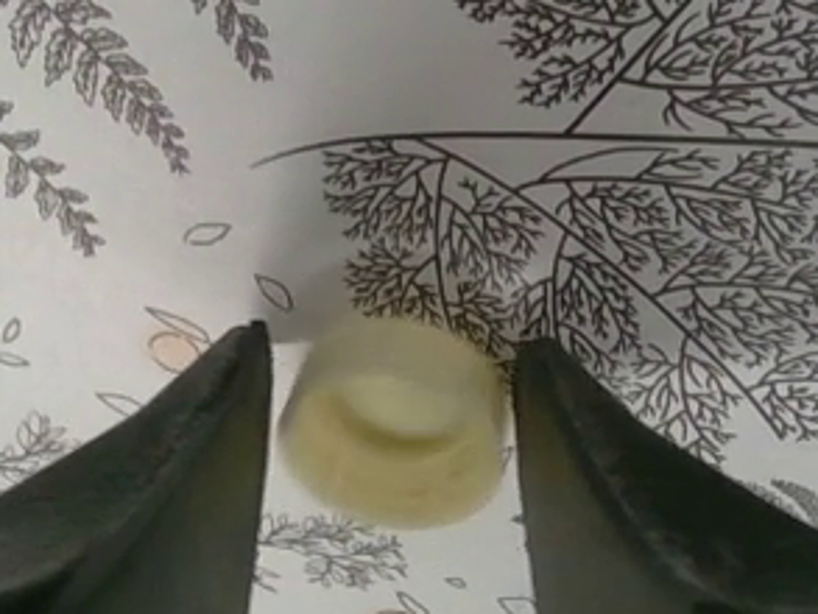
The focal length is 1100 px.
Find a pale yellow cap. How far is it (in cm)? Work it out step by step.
Pixel: (392, 420)
Edge pixels: (386, 523), (399, 319)
Apparent size = √((399 − 386)² + (523 − 319)²) = 204 px
Real size ≈ 2.9 cm
Depth = focal length × real size ÷ apparent size = 1100 × 2.9 ÷ 204 = 15.6 cm
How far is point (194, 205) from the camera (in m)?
0.145
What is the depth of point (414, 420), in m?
0.146
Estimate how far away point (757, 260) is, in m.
0.137
